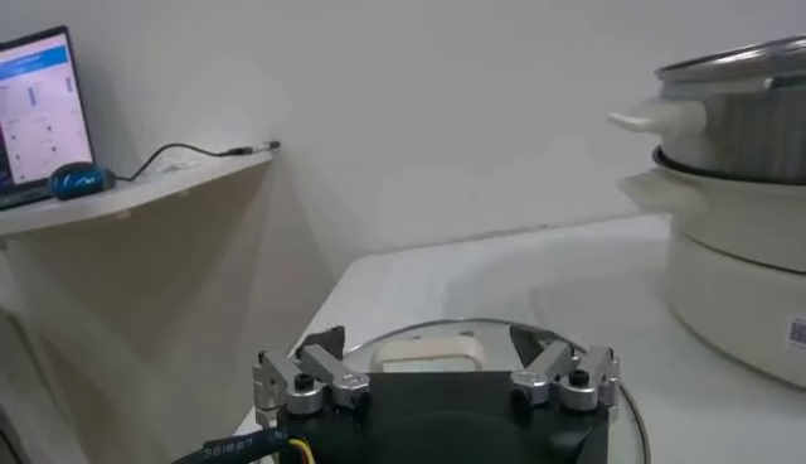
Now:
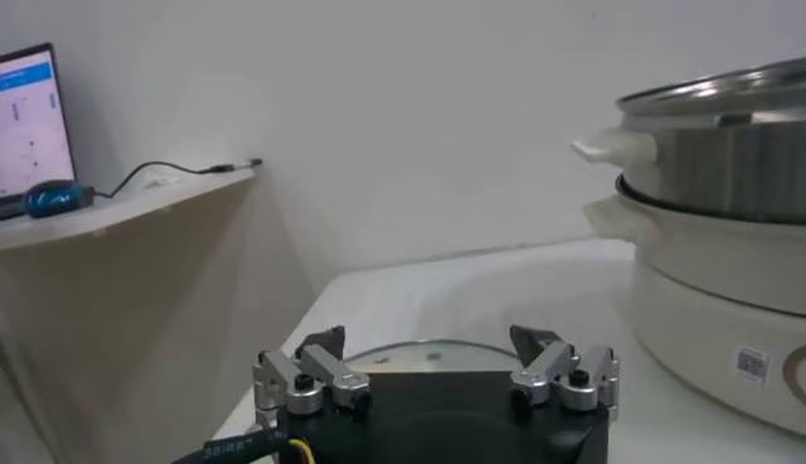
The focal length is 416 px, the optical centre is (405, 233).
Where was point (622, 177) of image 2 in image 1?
[660, 149]
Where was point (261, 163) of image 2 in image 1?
[279, 146]
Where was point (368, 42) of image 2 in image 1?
[387, 20]
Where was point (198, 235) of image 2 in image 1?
[215, 219]
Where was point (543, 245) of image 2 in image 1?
[564, 226]
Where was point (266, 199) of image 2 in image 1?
[283, 183]
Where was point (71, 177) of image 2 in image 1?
[90, 161]
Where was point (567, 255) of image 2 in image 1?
[589, 235]
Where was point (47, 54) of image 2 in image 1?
[62, 37]
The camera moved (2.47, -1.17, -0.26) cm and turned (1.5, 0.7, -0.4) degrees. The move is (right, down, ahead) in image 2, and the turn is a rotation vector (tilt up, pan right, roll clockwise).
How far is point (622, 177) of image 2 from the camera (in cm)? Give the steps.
In image 1: (660, 149)
Lens distortion: small
With the camera's turn undone = (660, 149) rotated by (-1.5, -0.7, 0.4) degrees = (652, 163)
Shift in x = 652 - 622 = 30 px
Pixels from centre = 652 - 405 = 247 px
Depth = (focal length * move right - pixels from centre * move ahead) / shift = (416 * 2.47 - 247 * (-0.26)) / 30 = (1027.52 - (-64.22)) / 30 = 1091.74 / 30 = 36.4 cm
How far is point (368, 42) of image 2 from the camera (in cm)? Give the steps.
In image 1: (387, 20)
Lens distortion: small
With the camera's turn undone = (387, 20) rotated by (-1.5, -0.7, 0.4) degrees = (384, 33)
Shift in x = 384 - 368 = 16 px
Pixels from centre = 384 - 405 = -21 px
Depth = (focal length * move right - pixels from centre * move ahead) / shift = (416 * 2.47 - (-21) * (-0.26)) / 16 = (1027.52 - 5.46) / 16 = 1022.06 / 16 = 63.9 cm
